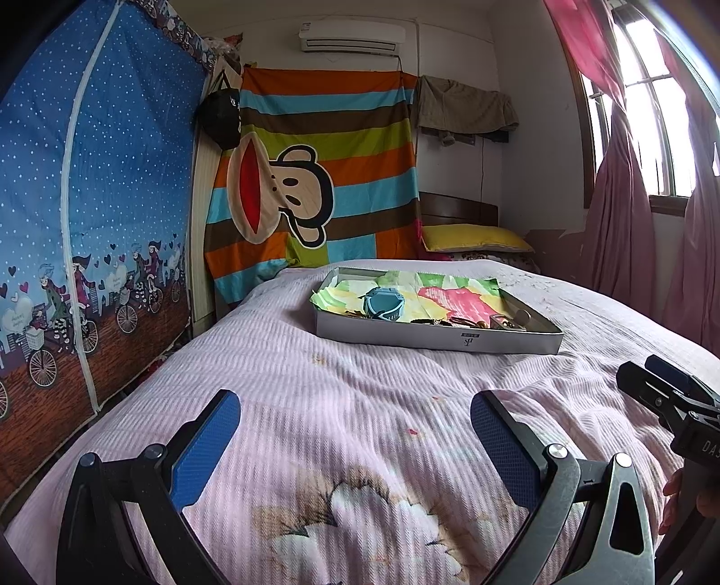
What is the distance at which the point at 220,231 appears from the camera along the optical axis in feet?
4.33

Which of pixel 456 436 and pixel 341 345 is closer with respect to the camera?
pixel 456 436

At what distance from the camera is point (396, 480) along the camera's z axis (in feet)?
0.44

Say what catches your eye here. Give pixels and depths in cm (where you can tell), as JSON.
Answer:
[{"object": "blue watch", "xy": [383, 305]}, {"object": "yellow pillow", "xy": [473, 238], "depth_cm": 135.5}, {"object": "striped cartoon cloth", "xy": [315, 189], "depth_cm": 156.1}, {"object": "blue fabric wardrobe", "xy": [90, 216]}, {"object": "shallow grey box", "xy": [432, 339], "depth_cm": 30.9}, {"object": "pink ribbed bedspread", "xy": [360, 387], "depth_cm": 23.0}]

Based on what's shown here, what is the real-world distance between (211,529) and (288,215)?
152.0 centimetres

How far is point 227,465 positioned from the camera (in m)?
0.12

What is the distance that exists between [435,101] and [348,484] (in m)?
2.17

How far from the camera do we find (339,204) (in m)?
1.60

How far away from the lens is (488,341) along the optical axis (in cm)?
30.8

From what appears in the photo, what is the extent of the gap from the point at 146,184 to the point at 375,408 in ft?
3.32

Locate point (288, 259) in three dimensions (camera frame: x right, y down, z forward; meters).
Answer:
(-0.347, -0.279, 1.389)

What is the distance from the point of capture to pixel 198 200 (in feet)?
3.83

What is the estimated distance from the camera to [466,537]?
0.10 m

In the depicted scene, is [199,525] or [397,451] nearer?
[199,525]

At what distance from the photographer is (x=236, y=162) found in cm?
130.8

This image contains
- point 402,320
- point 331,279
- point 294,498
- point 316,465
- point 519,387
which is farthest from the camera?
point 331,279

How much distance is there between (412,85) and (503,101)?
28.26 inches

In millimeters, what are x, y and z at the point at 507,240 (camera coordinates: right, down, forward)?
(844, -411, 1339)
